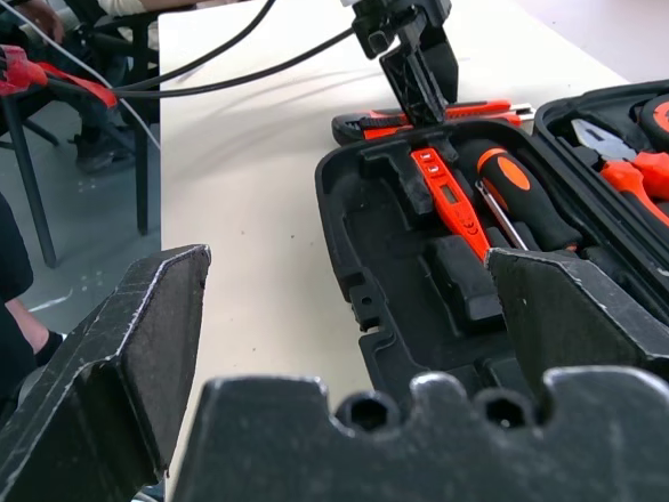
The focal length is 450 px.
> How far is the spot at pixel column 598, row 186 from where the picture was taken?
25.3 centimetres
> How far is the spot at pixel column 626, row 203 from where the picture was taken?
24.1 centimetres
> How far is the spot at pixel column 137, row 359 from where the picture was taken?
6.2 centimetres
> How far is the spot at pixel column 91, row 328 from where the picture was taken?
6.2 centimetres
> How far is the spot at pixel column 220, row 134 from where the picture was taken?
37.3 centimetres
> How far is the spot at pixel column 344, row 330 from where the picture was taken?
23.7 centimetres
